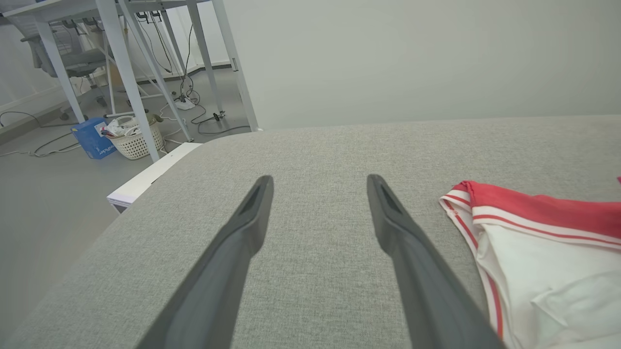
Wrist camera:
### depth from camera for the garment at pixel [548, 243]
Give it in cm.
roughly 17.5 cm

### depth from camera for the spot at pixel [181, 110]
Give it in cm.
roughly 185.2 cm

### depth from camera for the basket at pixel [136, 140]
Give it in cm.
roughly 123.2 cm

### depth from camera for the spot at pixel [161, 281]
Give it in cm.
roughly 21.9 cm

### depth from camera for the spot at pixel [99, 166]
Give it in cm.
roughly 132.8 cm

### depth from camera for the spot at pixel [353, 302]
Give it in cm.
roughly 18.0 cm

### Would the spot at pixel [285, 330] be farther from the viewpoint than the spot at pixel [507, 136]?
no

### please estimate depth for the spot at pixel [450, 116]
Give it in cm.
roughly 61.6 cm

